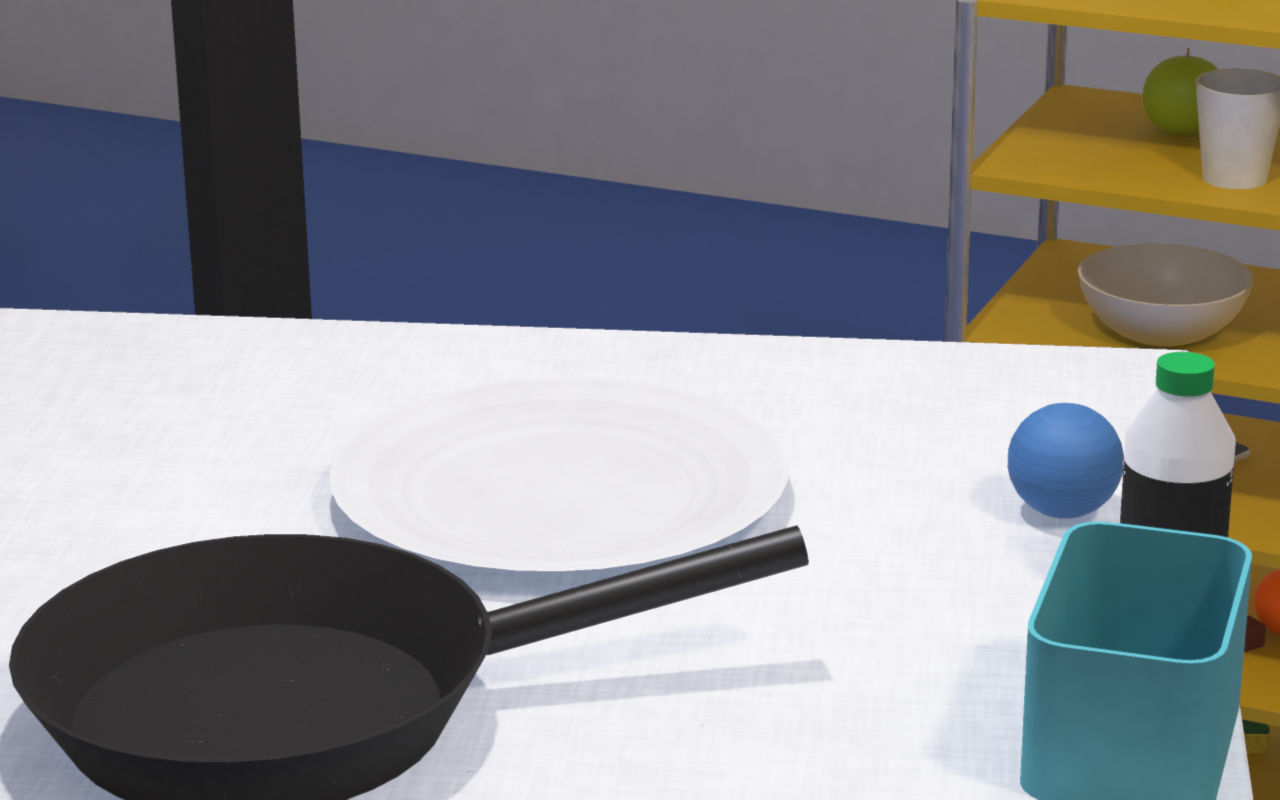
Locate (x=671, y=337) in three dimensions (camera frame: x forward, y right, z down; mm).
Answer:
(1928, 21, -42)

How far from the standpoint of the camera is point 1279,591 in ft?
9.82

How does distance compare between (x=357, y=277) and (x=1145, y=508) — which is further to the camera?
(x=357, y=277)

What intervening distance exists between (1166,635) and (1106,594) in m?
0.04

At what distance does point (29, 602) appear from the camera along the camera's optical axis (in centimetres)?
158.6

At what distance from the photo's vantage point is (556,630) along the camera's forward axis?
1.47 m

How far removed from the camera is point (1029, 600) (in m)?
1.58

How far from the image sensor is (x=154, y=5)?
519.5 centimetres

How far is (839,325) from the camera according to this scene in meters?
4.33

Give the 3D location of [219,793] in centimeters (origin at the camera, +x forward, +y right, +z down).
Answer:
(136.2, -19.8, 18.5)

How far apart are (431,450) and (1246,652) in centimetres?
147.7

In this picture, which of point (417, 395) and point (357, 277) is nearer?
point (417, 395)

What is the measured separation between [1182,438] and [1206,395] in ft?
0.09

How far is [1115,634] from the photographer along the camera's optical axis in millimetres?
1491

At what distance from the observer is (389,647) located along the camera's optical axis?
5.007ft

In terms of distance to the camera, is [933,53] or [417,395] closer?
[417,395]

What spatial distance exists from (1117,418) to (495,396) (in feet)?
1.27
